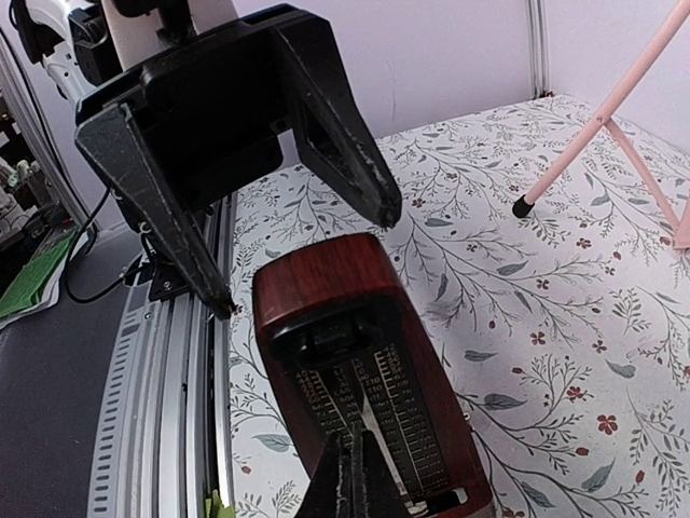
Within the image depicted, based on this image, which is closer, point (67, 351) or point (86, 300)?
point (67, 351)

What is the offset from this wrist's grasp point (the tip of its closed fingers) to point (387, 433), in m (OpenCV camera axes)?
(0.012, 0.005, 0.016)

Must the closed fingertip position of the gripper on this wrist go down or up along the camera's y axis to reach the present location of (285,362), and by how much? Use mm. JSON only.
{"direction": "up", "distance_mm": 27}

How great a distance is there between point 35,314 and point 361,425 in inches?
27.01

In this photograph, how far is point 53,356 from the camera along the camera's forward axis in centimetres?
39.5

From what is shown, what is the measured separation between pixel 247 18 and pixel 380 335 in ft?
0.425

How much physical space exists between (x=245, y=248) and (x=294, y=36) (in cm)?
38.3

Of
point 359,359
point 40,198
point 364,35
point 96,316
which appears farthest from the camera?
point 40,198

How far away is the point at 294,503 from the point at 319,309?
0.212m

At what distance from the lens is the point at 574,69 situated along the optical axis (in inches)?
22.93

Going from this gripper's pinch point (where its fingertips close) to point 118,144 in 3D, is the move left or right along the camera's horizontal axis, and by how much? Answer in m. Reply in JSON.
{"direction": "left", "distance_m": 0.071}

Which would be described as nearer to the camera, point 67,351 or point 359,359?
point 359,359

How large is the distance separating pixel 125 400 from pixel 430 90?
72.0cm

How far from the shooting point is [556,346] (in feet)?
0.846

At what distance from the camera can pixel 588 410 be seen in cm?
21.1

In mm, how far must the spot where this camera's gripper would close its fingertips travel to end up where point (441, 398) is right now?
34

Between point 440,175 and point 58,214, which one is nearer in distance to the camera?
point 440,175

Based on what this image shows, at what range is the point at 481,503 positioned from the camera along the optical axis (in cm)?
14.3

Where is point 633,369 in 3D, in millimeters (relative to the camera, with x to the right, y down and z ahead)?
(225, 88, 218)

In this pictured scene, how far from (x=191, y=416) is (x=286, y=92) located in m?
0.285

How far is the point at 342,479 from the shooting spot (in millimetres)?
69

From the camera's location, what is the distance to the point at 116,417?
301mm

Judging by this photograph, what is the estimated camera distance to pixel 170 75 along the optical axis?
107mm

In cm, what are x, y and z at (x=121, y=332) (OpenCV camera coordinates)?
(-28.5, 9.6, 39.9)

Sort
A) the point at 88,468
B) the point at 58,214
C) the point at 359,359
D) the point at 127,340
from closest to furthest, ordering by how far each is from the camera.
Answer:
the point at 359,359
the point at 88,468
the point at 127,340
the point at 58,214

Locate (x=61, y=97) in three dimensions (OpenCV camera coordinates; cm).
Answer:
(-52.0, -29.0, 48.8)

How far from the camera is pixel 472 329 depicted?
29.5 centimetres
